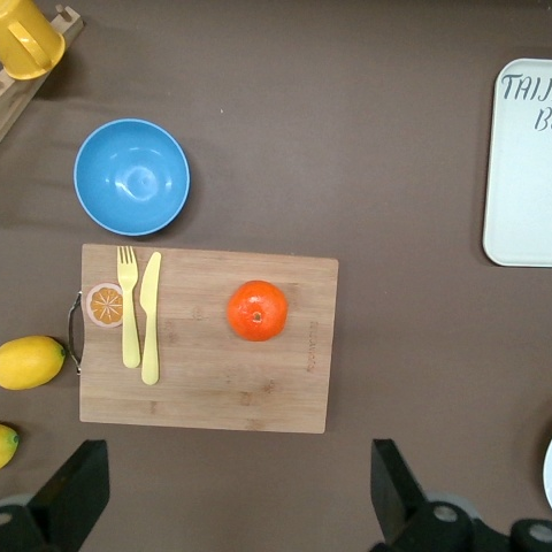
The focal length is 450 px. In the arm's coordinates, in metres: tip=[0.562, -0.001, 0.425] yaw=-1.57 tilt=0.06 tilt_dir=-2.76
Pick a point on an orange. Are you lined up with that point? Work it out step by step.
Orange: pixel (259, 305)
Spot straight below the gripper: (254, 289)
Offset right in the picture ~ 0.005 m
Offset up in the picture ~ -0.017 m
Picture right, in the arm's axes = (cos(yaw), sin(yaw)) = (cos(-1.57), sin(-1.57)) = (0.001, -1.000)
Picture up, in the arm's axes = (-sin(yaw), cos(yaw)) = (1.000, 0.001)
Move = offset right * picture right + offset up * picture up = 0.005 * (0.001, -1.000) + (-0.017) * (1.000, 0.001) = (-0.017, -0.005) m
Goal = tip + move = (0.562, -0.001) + (-0.017, -0.005) = (0.545, -0.006) m
Length of the move = sqrt((-0.017)**2 + (-0.005)**2) = 0.018 m
Lined up (within 0.02 m)? 0.018 < 0.02, so yes
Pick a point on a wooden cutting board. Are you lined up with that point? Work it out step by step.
Wooden cutting board: pixel (223, 382)
Spot straight below the gripper: (254, 289)
Offset right in the picture ~ -0.045 m
Offset up in the picture ~ -0.131 m
Picture right, in the arm's axes = (cos(yaw), sin(yaw)) = (cos(-1.57), sin(-1.57)) = (0.001, -1.000)
Picture up, in the arm's axes = (-sin(yaw), cos(yaw)) = (1.000, 0.001)
Move = offset right * picture right + offset up * picture up = -0.045 * (0.001, -1.000) + (-0.131) * (1.000, 0.001) = (-0.131, 0.045) m
Goal = tip + move = (0.562, -0.001) + (-0.131, 0.045) = (0.431, 0.044) m
Length of the move = sqrt((-0.131)**2 + 0.045**2) = 0.139 m
Lined up (within 0.02 m)? 0.139 >= 0.02, so no
